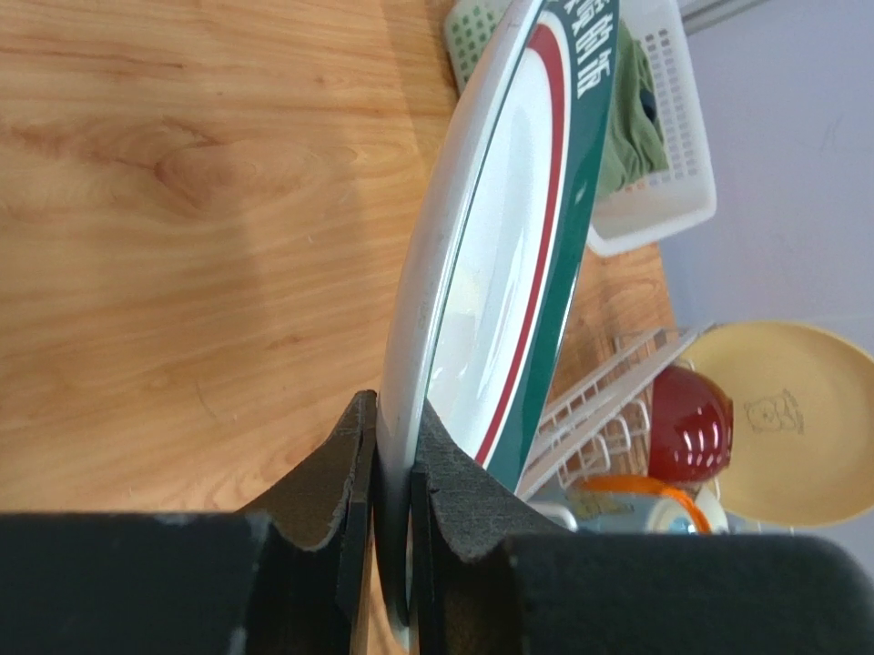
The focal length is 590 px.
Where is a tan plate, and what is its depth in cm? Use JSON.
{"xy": [825, 433], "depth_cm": 52.4}
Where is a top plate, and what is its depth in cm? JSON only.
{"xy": [501, 228], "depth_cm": 19.0}
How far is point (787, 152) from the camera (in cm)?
73.8
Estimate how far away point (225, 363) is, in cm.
32.6
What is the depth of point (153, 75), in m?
0.315
